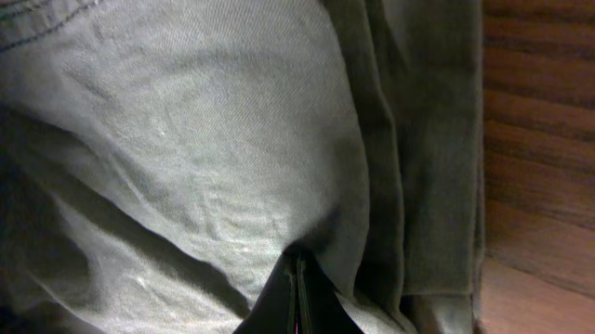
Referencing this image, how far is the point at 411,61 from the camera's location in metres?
0.068

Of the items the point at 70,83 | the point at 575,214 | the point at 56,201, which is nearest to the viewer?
the point at 575,214

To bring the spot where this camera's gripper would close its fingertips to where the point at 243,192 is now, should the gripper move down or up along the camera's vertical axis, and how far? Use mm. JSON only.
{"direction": "up", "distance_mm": 26}

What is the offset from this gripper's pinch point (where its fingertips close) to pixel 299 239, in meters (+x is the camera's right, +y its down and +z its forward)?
(0.002, -0.011, 0.001)

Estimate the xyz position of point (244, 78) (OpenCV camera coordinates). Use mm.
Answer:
(-14, -23, 81)

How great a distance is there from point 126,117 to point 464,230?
0.110 meters

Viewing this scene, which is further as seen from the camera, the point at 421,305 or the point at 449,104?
the point at 421,305

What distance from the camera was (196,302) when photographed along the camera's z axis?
12.9 cm

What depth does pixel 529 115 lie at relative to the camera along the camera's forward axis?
0.061 m

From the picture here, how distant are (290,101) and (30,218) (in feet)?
0.528

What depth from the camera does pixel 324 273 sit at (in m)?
0.096

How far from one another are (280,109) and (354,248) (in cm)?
4.6

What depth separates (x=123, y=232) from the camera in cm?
13.2

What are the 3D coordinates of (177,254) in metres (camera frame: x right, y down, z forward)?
(-0.049, 0.037, 0.125)

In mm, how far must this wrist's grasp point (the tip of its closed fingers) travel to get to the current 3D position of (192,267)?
52

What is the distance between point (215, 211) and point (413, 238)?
0.212 feet

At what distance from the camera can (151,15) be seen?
0.279ft

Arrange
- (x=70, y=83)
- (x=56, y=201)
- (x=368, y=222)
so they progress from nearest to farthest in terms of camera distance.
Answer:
1. (x=368, y=222)
2. (x=70, y=83)
3. (x=56, y=201)

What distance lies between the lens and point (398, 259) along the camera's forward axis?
0.284 ft

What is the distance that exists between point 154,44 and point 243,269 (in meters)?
0.081

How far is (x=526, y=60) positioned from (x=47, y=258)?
0.215 meters

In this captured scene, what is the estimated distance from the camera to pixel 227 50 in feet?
0.259

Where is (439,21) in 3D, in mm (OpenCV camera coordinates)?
(30, -30, 62)

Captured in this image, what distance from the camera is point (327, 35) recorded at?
7.0 centimetres

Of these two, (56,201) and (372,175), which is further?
(56,201)

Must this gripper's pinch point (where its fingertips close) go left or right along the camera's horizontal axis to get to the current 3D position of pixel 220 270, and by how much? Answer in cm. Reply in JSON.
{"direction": "left", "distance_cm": 2.9}

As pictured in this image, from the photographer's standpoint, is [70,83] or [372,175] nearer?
[372,175]
